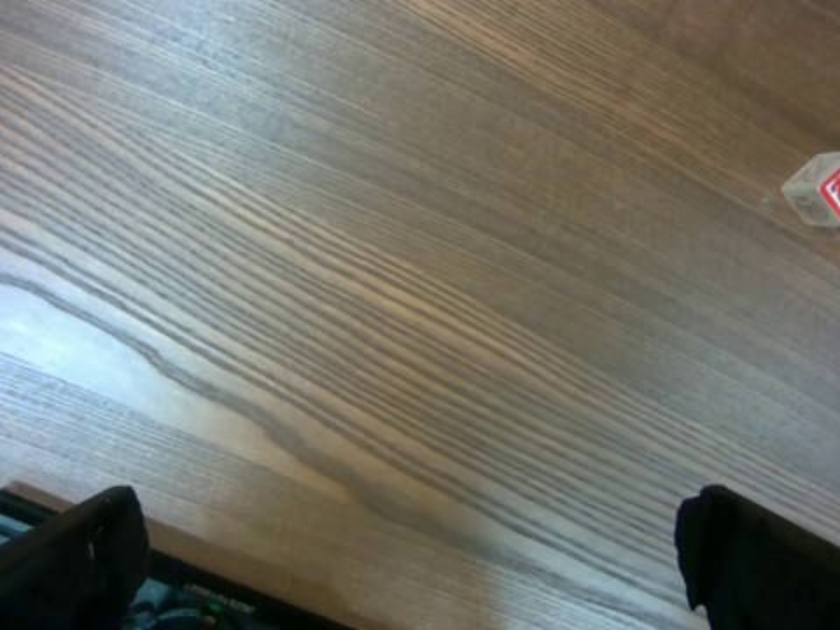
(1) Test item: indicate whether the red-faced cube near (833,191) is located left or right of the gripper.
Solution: right
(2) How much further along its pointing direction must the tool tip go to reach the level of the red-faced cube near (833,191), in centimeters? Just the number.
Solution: 22.6
